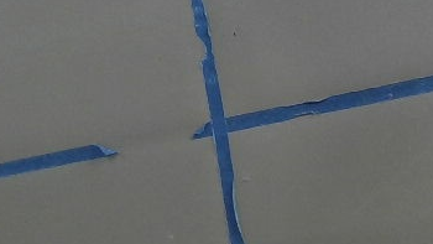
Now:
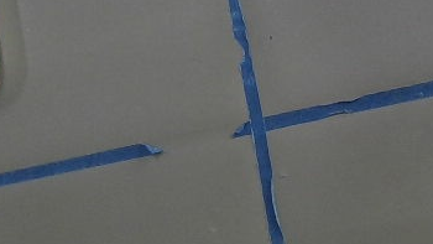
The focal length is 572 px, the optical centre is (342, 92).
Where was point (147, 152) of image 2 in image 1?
[101, 154]
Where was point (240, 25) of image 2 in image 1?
[202, 21]
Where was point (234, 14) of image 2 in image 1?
[196, 9]
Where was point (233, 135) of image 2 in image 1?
[193, 136]
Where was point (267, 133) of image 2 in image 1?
[229, 134]
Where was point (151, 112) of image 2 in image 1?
[106, 111]
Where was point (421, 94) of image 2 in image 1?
[390, 95]
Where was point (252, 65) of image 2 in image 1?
[215, 62]
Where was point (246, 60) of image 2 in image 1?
[208, 57]
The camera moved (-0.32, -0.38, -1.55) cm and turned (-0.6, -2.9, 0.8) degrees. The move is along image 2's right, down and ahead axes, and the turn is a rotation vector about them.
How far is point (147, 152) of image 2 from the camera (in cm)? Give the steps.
Match in image 1: (101, 154)
Lens distortion: small
Corrected for the turn = (101, 154) rotated by (0.6, 2.9, -0.8) degrees = (135, 150)
Parallax in x = 135 - 147 = -12 px
Pixels from centre = 135 - 342 = -207 px
Depth = (focal length × move right - pixels from centre × move ahead) / parallax = (572 × (-0.32) - (-207) × (-1.55)) / (-12) = (-183.04 - 320.85) / (-12) = -503.89 / (-12) = 42.0 cm
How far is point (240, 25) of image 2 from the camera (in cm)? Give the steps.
Match in image 1: (202, 21)
Lens distortion: small
Corrected for the turn = (202, 21) rotated by (0.6, 2.9, -0.8) degrees = (231, 17)
Parallax in x = 231 - 240 = -9 px, too small to triangulate
Depth by eye ≈ 40.1 cm
